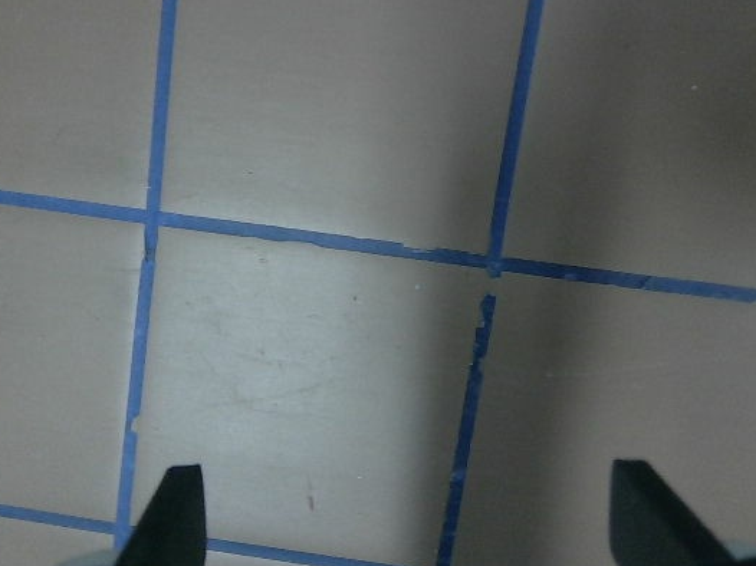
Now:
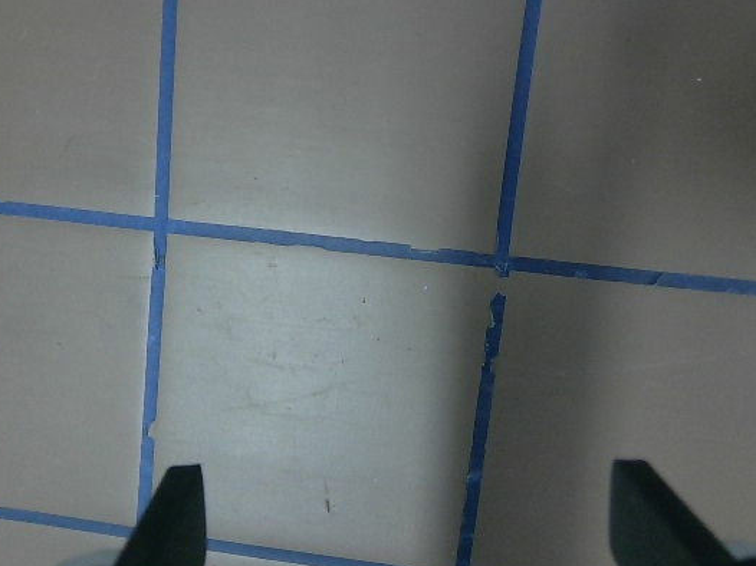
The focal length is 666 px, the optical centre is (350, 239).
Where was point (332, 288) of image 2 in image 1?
[324, 284]
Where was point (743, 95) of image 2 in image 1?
[733, 105]
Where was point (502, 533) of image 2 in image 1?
[485, 533]
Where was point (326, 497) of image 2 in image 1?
[311, 495]
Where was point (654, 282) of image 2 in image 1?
[642, 286]
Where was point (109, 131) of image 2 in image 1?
[102, 120]
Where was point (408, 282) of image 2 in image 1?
[400, 280]
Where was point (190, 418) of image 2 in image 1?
[175, 413]
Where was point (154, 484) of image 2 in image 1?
[140, 481]
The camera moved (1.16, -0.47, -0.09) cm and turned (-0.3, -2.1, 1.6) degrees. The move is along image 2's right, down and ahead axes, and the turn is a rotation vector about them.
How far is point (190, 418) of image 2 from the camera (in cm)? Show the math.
Match in image 1: (175, 413)
Lens distortion: small
Without the rotation = (175, 413) rotated by (0.3, 2.1, -1.6) degrees = (206, 412)
Parallax in x = 206 − 190 = 16 px
Pixels from centre = 206 − 350 = -144 px
Depth = (focal length × move right − pixels from centre × move ahead) / parallax = (666 × 1.16 − (-144) × (-0.09)) / 16 = (772.56 − 12.96) / 16 = 759.6 / 16 = 47.5 cm
